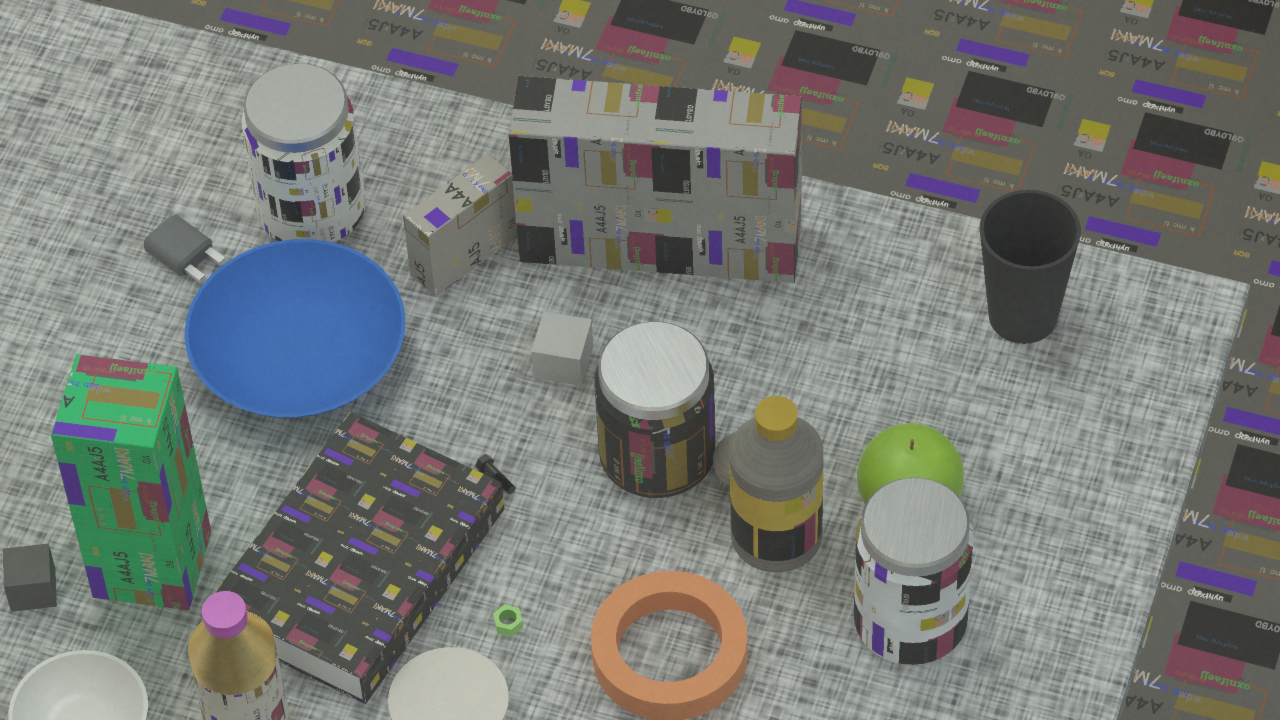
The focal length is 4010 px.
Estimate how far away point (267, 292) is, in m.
3.072
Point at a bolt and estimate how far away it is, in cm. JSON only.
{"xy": [494, 472], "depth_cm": 297.0}
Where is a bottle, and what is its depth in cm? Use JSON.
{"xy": [776, 488], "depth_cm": 283.7}
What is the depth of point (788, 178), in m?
2.974
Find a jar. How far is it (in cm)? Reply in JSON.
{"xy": [303, 154], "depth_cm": 301.8}
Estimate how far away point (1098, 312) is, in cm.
305.3
